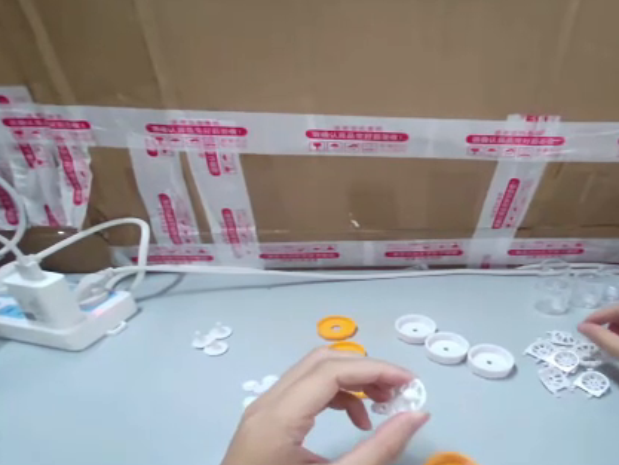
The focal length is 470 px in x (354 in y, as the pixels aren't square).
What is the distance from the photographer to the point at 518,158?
0.386 m

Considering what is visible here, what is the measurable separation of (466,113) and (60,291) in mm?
369

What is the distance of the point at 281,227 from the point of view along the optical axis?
19.06 inches

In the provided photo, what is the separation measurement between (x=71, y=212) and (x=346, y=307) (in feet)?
0.930

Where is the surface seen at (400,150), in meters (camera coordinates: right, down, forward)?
(0.079, -0.093, 0.390)

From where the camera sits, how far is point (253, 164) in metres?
0.423

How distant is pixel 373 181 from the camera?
422 mm

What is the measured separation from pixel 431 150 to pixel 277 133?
0.430 ft

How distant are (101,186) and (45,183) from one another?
0.174ft

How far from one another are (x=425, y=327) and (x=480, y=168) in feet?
0.624

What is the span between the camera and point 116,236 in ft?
1.668

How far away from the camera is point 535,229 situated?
0.462m

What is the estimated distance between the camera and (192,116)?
0.399 meters

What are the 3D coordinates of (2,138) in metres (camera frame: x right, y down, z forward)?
(-0.265, -0.110, 0.455)

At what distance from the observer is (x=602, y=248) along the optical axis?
1.568 feet

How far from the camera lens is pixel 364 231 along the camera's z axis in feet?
1.566

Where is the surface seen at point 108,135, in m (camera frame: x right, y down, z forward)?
(-0.167, -0.109, 0.425)

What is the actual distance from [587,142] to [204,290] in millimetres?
401
